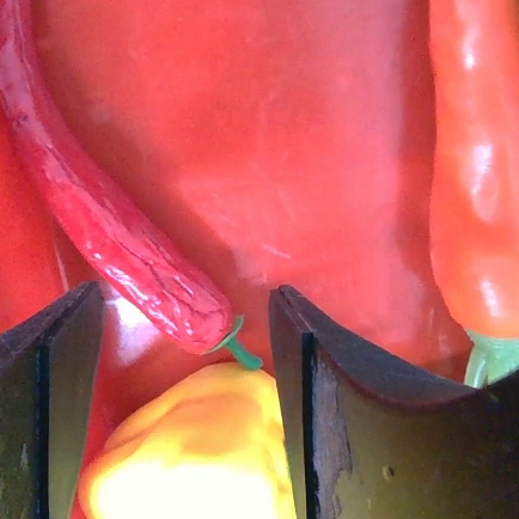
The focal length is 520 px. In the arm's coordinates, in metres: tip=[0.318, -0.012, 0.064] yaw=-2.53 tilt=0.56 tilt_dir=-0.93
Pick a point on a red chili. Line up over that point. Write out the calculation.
Red chili: pixel (499, 234)
Spot straight below the gripper: (192, 234)
Gap right in the picture ≈ 0.098 m
Gap up in the picture ≈ 0.012 m
Picture right, in the arm's axes = (cos(yaw), sin(yaw)) = (cos(-2.53), sin(-2.53)) = (-0.819, -0.574)
Picture up, in the arm's axes = (-sin(yaw), cos(yaw)) = (0.574, -0.819)
Move = gap right × picture right + gap up × picture up = 0.098 × (-0.819, -0.574) + 0.012 × (0.574, -0.819) = (-0.073, -0.066) m
Target = tip + move = (0.318, -0.012) + (-0.073, -0.066) = (0.245, -0.078) m
Distance to move = √((-0.073)² + (-0.066)²) = 0.098 m
Lined up already (within 0.02 m)? 0.098 ≥ 0.02, so no
